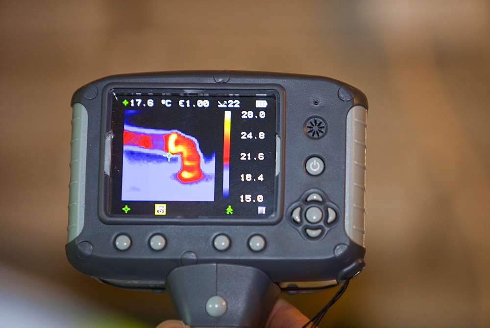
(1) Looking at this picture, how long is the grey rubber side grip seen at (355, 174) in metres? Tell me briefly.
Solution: End to end, the grey rubber side grip seen at (355, 174) spans about 0.06 meters.
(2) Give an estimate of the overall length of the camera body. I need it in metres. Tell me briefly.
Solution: The real-world length of the camera body comes to approximately 0.13 meters.
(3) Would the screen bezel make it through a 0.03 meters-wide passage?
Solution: No
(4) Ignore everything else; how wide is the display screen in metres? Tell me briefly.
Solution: From the image, the width of the display screen is estimated at 0.07 meters.
